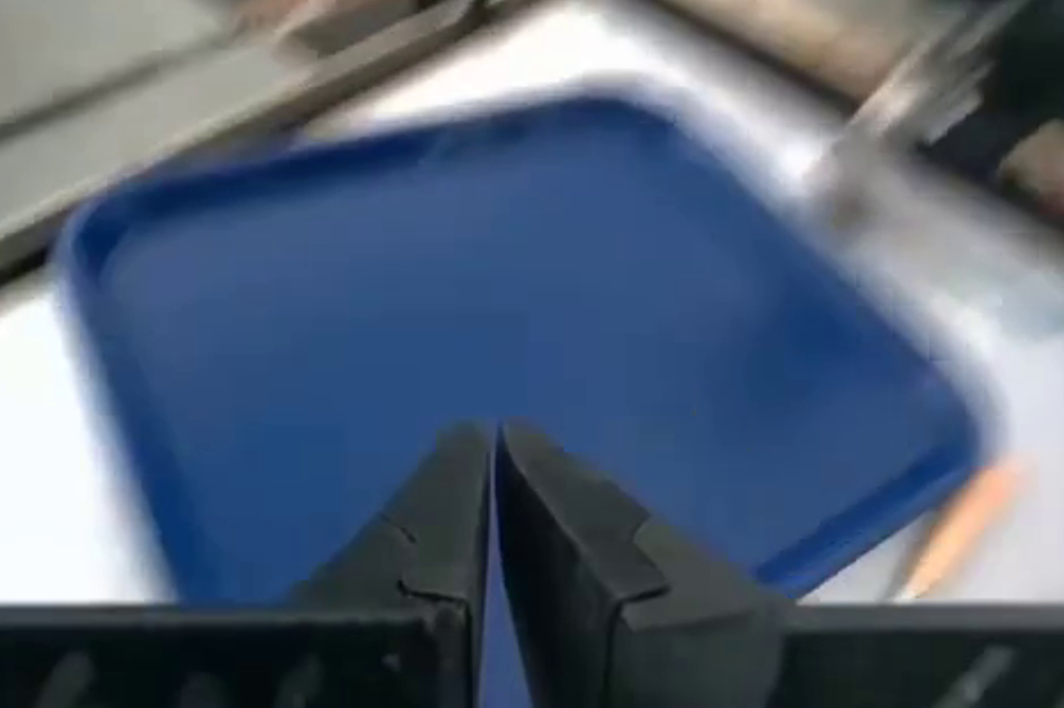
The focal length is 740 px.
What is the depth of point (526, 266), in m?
0.46
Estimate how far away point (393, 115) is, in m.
0.54
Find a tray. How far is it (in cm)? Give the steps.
Location: (521, 261)
Endpoints: (86, 352), (906, 342)
Size in the image = sqrt((906 - 86)**2 + (352 - 342)**2) = 820 px
Physical size ~ 48.1 cm
Depth = focal length * physical size / size in the image = 740 * 48.1 / 820 = 43.4 cm
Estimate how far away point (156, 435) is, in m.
0.36
